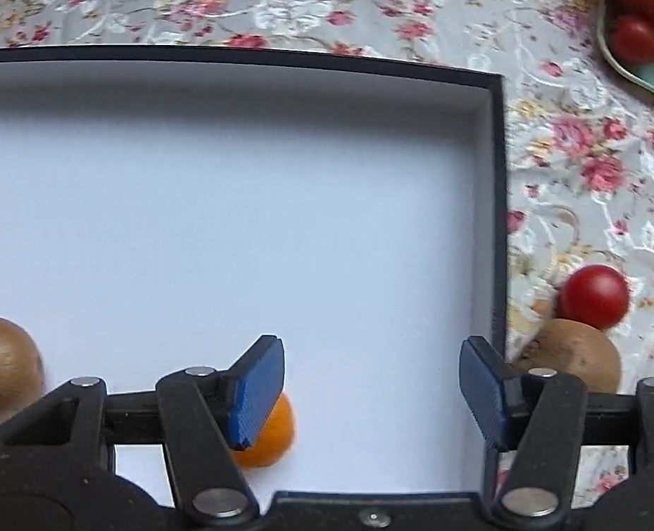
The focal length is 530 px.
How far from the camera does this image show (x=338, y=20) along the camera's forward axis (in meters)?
0.277

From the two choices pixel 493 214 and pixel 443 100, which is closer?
pixel 493 214

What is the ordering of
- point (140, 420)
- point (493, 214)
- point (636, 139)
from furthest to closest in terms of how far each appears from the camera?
point (636, 139) > point (493, 214) > point (140, 420)

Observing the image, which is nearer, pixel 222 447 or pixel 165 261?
pixel 222 447

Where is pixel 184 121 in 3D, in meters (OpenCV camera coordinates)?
(-0.074, -0.073, 0.256)

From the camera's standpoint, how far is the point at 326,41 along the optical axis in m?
0.273

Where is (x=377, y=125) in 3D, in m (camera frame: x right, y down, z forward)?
(0.025, -0.070, 0.257)

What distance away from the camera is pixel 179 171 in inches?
9.92

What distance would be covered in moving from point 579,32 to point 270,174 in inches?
8.44

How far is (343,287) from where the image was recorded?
24.4cm

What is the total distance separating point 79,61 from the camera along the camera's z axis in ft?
0.753

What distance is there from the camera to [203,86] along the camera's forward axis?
0.246 metres

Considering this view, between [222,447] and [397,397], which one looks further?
[397,397]

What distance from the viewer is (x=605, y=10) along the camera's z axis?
0.900ft

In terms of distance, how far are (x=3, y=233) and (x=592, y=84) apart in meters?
0.347

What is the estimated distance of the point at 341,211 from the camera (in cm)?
25.1

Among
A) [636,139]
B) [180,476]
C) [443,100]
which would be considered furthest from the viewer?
[636,139]

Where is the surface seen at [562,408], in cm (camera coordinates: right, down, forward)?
(4.1, 2.6, 8.4)

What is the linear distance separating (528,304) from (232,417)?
188 millimetres

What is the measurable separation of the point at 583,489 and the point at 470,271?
5.12 inches

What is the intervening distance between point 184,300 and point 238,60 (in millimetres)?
114

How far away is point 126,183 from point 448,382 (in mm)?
185

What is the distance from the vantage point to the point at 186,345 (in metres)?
0.238
